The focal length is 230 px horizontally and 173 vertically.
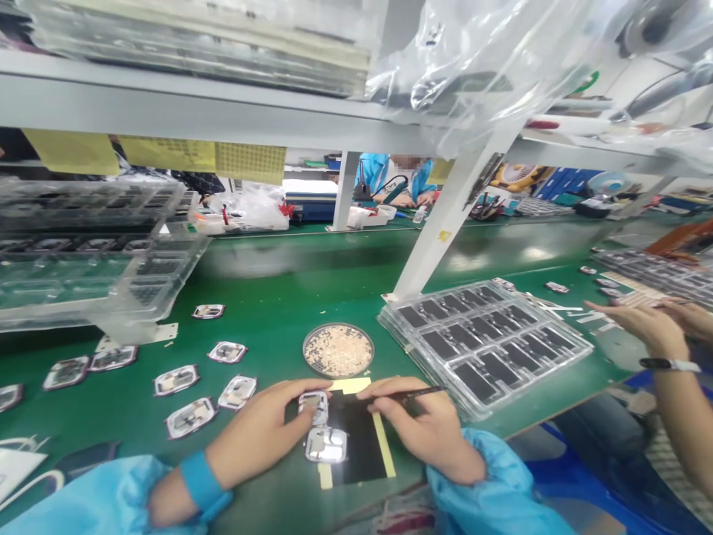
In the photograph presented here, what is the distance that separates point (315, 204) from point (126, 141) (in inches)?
19.39

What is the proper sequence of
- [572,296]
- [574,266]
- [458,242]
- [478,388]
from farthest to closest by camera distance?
[458,242] → [574,266] → [572,296] → [478,388]

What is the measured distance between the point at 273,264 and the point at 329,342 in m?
0.341

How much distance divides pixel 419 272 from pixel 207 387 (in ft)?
1.355

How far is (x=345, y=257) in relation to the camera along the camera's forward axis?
69.6cm

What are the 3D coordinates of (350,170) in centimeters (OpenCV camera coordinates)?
(-1.7, -37.2, 66.2)

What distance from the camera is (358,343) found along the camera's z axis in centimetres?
40.0

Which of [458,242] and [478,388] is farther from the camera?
[458,242]

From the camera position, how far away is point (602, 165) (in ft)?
1.513

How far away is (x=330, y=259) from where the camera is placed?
67.1 cm

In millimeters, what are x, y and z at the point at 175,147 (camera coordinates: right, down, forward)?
(-399, -351, 478)

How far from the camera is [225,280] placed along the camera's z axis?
20.72 inches

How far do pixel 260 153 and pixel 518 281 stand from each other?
82.6 centimetres

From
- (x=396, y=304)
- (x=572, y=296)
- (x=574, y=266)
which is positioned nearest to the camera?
(x=396, y=304)

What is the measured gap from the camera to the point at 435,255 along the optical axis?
1.387 feet

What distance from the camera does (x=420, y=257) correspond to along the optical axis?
43.0cm

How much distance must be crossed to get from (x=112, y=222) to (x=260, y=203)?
1.086 ft

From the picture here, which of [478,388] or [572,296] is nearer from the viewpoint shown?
[478,388]

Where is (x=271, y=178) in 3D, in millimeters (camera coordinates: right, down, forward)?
(-222, -312, 587)

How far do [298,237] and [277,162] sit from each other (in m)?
0.317

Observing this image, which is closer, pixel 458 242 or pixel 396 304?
pixel 396 304

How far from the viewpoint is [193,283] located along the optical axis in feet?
1.646

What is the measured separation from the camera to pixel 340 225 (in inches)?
31.10
